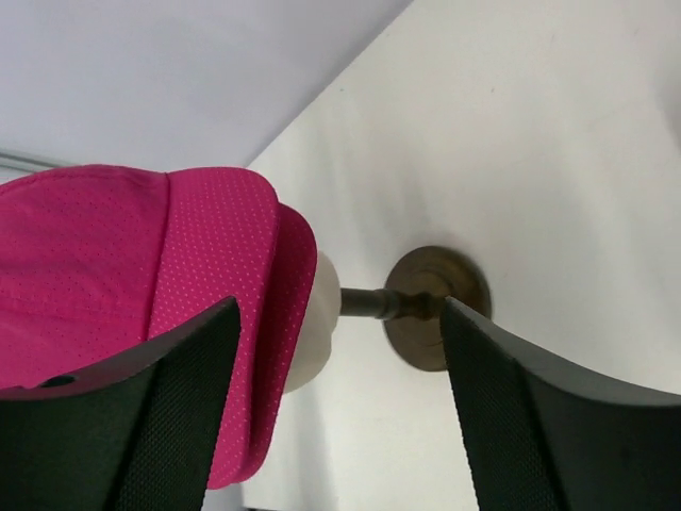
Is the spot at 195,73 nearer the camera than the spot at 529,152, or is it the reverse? The spot at 529,152
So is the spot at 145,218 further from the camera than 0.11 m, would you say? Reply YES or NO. YES
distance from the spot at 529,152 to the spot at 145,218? 0.402 m
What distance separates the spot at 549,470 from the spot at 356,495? 0.602 m
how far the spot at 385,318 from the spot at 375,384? 0.161 m
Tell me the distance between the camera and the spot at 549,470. 0.073 m
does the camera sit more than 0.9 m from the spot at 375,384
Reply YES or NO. NO
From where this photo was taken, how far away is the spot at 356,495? 0.592 m
